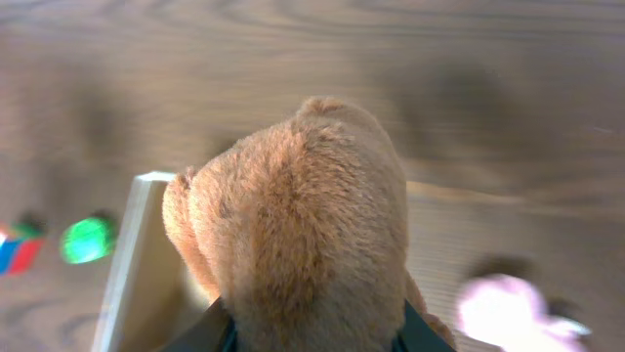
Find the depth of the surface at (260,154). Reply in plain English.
Roughly 3.4 inches from the viewpoint.
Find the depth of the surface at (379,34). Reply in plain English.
Roughly 15.1 inches from the viewpoint.
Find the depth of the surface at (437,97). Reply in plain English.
Roughly 13.9 inches from the viewpoint.
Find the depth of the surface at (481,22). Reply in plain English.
Roughly 14.1 inches from the viewpoint.
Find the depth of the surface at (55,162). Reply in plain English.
Roughly 18.1 inches from the viewpoint.
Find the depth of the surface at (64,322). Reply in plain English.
Roughly 16.0 inches from the viewpoint.
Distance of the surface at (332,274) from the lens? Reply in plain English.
I'd say 2.9 inches.
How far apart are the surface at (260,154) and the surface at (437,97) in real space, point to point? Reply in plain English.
My estimate is 12.6 inches.
